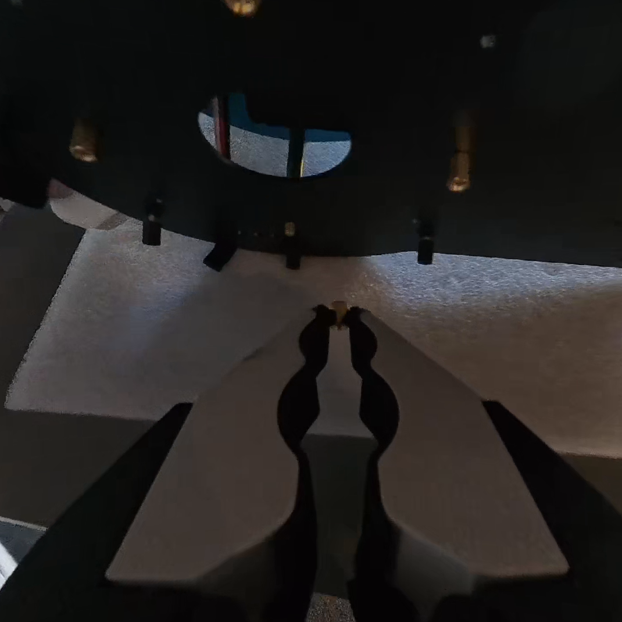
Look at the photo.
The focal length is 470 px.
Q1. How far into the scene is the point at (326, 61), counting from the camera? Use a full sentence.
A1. The picture puts the point at (326, 61) at a depth of 10.3 cm.

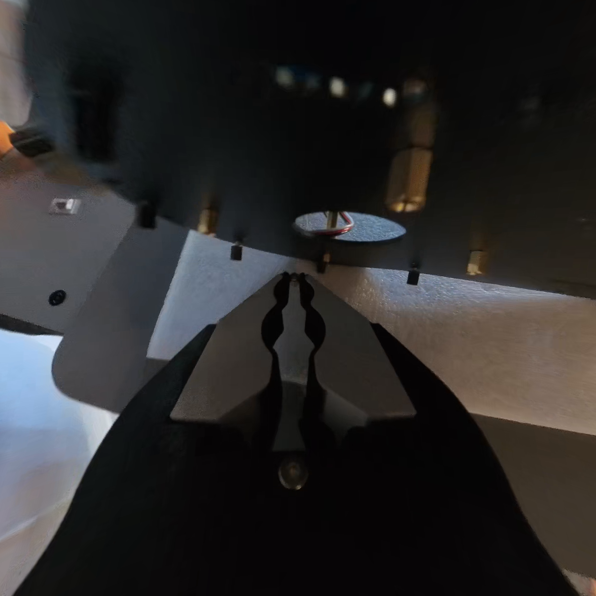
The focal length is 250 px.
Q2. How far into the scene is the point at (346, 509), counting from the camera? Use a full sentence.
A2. The picture puts the point at (346, 509) at a depth of 4.5 cm.

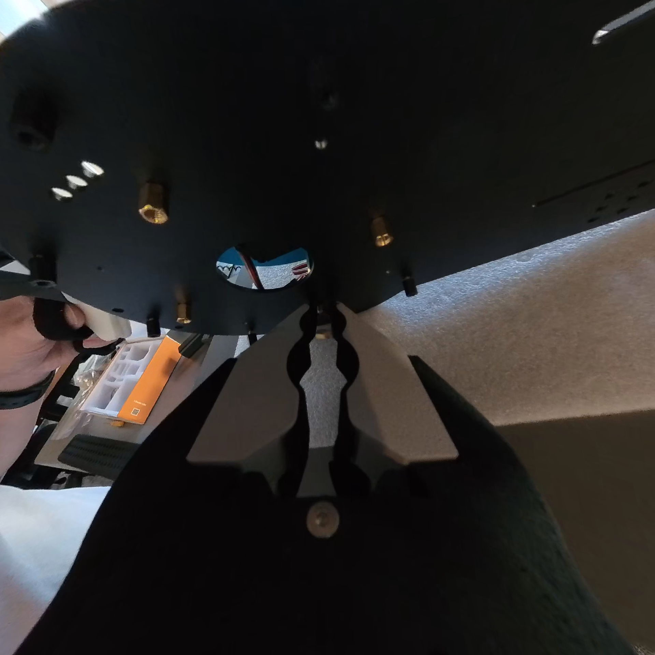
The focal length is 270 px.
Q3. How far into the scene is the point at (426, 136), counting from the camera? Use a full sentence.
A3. The picture puts the point at (426, 136) at a depth of 7.1 cm.

